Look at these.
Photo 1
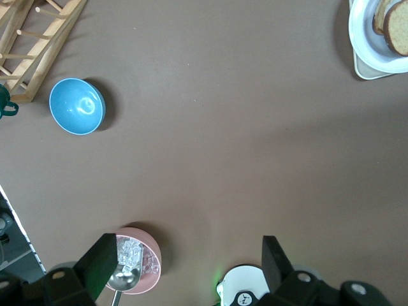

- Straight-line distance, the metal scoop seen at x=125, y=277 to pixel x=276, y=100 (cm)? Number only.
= 62.0
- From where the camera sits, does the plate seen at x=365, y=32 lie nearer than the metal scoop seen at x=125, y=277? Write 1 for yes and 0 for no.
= 1
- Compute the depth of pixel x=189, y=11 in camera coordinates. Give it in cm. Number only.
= 55.4
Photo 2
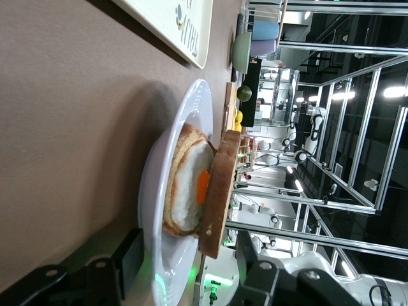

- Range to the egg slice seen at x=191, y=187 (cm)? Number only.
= 22.5
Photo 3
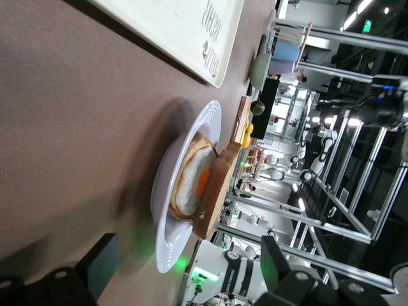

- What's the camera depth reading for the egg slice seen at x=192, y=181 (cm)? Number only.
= 28.9
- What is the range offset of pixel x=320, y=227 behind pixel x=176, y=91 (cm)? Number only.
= 168.0
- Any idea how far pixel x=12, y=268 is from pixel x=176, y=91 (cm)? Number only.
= 19.9
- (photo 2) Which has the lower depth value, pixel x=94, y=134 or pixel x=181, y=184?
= pixel x=94, y=134
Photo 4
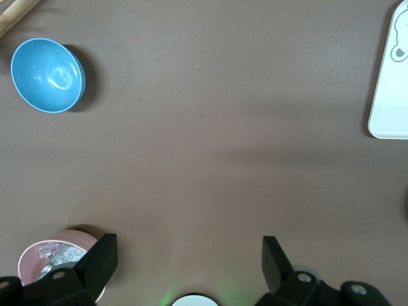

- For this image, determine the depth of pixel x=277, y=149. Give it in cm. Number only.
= 54.8
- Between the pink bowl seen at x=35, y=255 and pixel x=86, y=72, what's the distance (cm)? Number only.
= 44.0
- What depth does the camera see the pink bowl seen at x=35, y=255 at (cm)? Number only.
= 57.7
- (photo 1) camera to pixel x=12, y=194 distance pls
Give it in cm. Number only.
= 74.3
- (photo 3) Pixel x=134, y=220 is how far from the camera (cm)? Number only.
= 24.5
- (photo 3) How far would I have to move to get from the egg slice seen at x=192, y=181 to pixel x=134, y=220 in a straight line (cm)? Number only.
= 7.8
